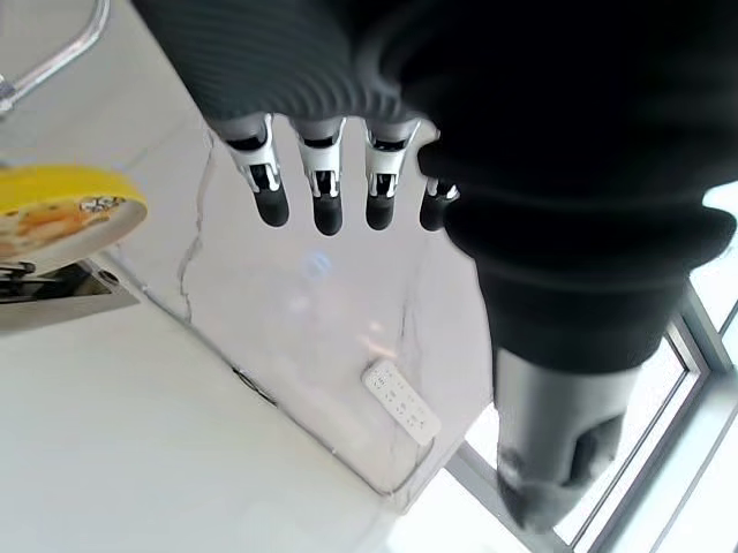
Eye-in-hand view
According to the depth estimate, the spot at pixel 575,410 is 7.5 centimetres from the camera.
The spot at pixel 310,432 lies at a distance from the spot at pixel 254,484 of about 13.8 centimetres.
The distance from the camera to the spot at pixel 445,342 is 84.2 centimetres.
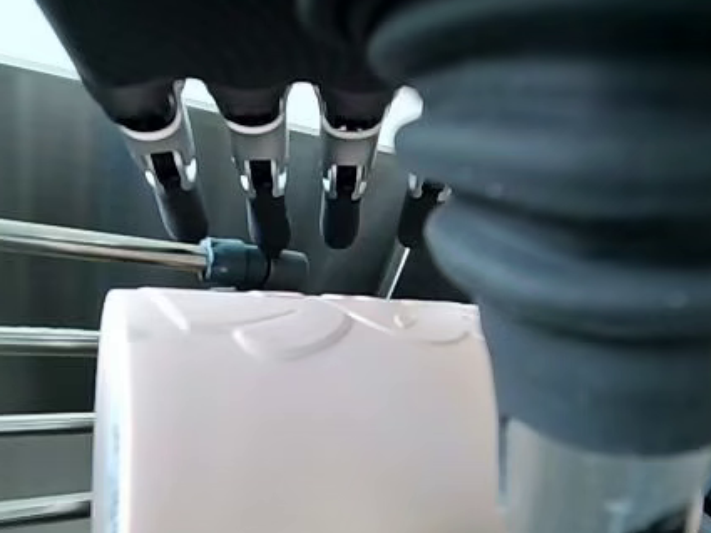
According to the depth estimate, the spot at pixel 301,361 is 8.9 centimetres from the camera.
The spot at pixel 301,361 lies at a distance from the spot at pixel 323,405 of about 0.9 centimetres.
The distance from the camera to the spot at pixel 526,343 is 6.2 centimetres.
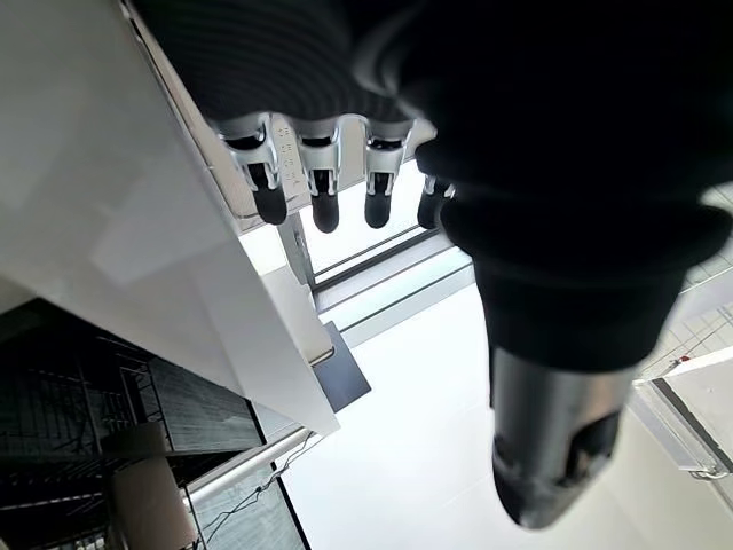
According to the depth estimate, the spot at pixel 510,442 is 8.1 centimetres from the camera.
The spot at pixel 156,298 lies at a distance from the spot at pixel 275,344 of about 7.9 centimetres.
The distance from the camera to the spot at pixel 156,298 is 9.8 centimetres.
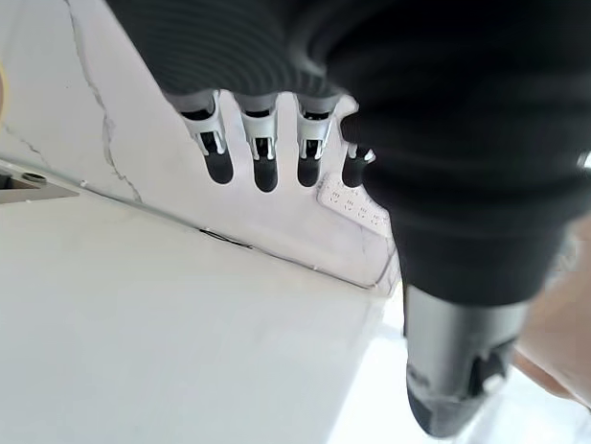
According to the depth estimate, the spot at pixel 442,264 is 6.5 centimetres from the camera.
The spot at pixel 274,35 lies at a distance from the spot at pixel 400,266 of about 6.0 centimetres.
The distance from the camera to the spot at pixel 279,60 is 7.5 centimetres.
